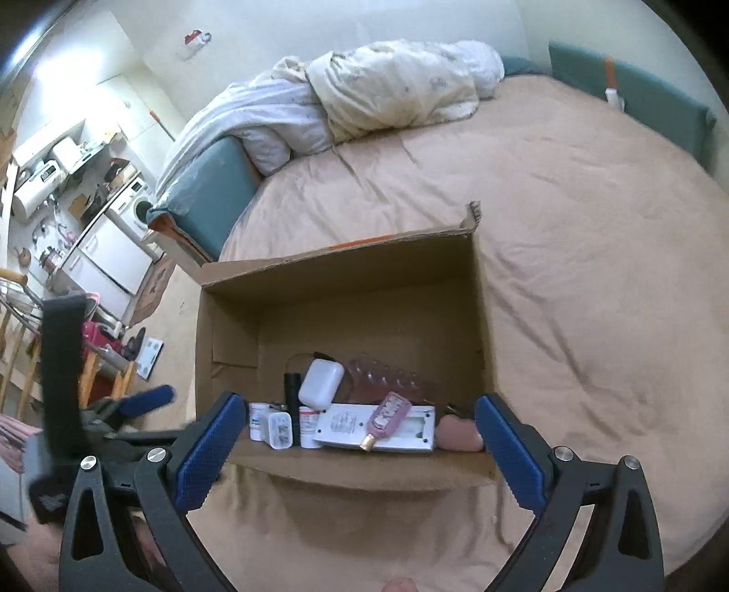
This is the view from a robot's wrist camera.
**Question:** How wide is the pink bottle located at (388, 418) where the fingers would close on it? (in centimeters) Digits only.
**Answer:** 2.7

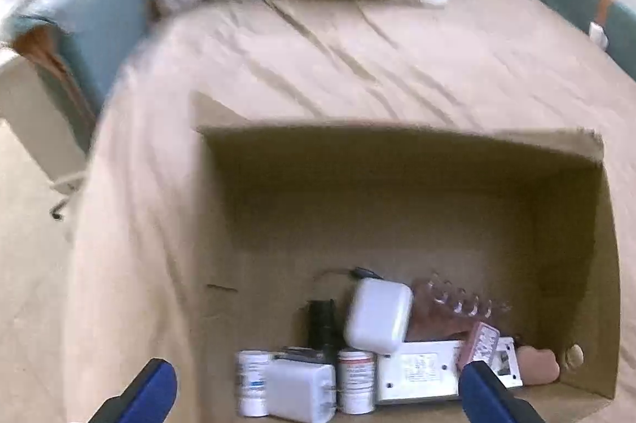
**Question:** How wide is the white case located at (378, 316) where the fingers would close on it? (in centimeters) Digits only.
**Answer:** 4.5

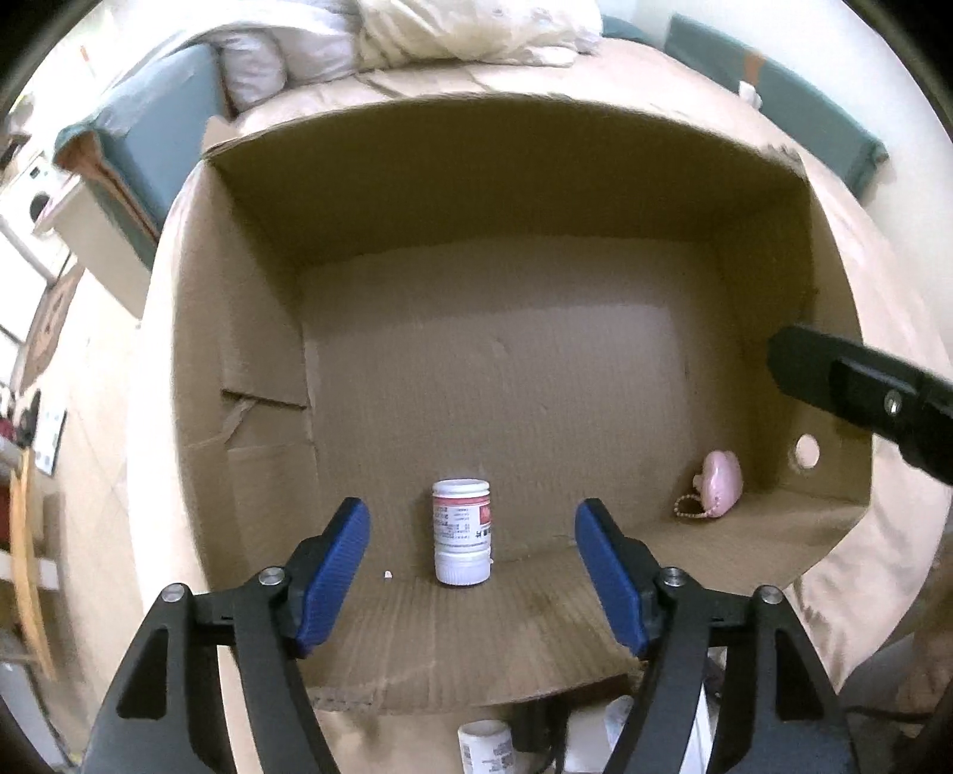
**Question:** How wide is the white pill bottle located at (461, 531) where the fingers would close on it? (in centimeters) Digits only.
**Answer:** 2.5

